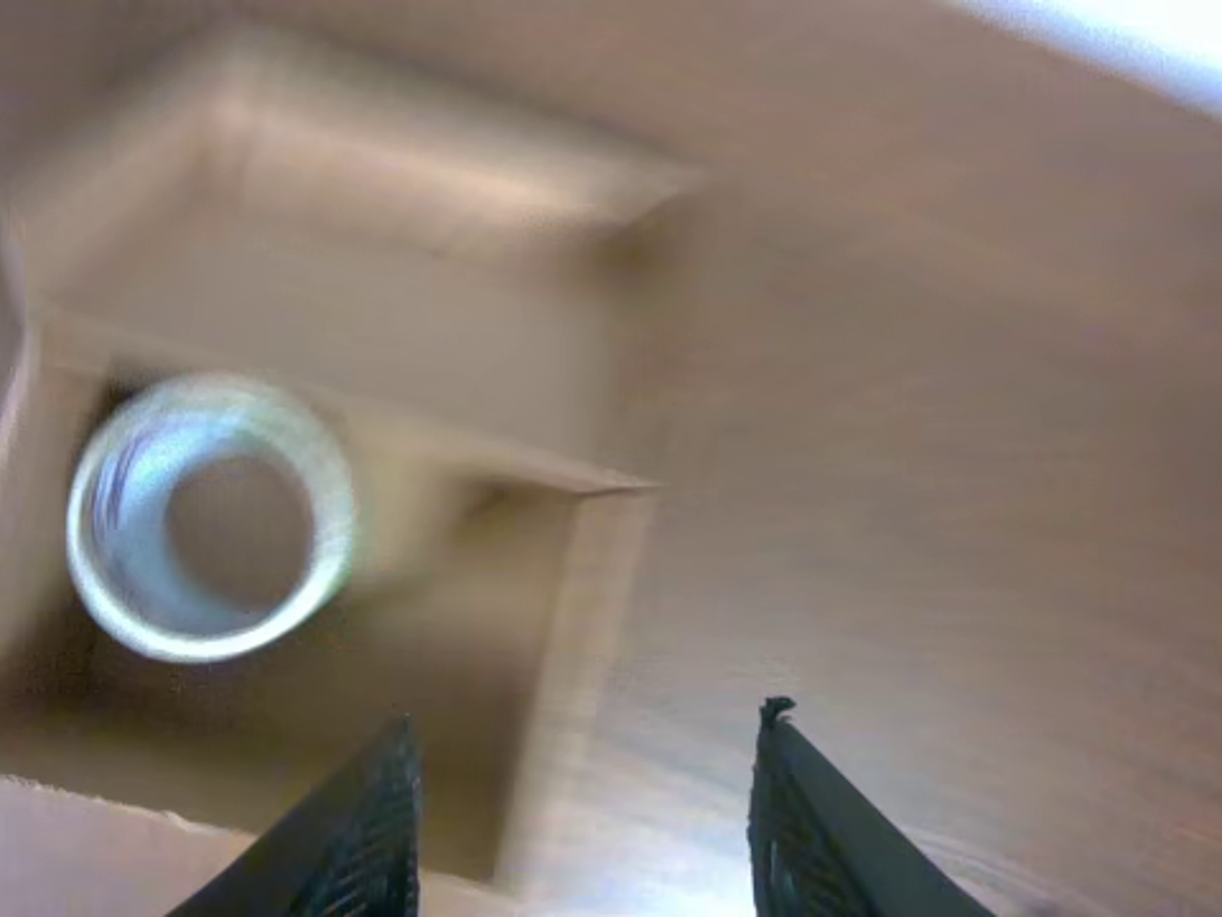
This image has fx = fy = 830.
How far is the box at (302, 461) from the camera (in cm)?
34.9
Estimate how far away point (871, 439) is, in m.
0.396
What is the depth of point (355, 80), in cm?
38.2
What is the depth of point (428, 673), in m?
0.367
